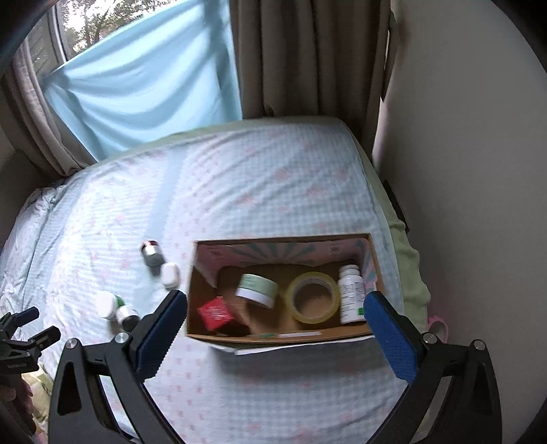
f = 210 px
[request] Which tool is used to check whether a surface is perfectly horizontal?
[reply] A spirit level
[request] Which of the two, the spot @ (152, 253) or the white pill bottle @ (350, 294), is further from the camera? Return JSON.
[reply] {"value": "spot @ (152, 253)"}
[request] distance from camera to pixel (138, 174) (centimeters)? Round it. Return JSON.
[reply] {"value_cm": 61}
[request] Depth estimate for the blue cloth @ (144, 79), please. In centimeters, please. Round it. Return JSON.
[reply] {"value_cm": 62}
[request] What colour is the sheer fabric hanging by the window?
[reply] The sheer fabric is light blue.
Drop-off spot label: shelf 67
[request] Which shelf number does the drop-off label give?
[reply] Shelf 67
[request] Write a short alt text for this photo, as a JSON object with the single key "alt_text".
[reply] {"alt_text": "An open box holding several small items on a patterned cloth, with a gripper at the bottom edge and curtains behind."}
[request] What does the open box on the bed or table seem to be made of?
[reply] The open box seems to be made of cardboard.
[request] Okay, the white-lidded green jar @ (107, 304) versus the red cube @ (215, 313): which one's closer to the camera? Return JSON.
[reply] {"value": "red cube"}
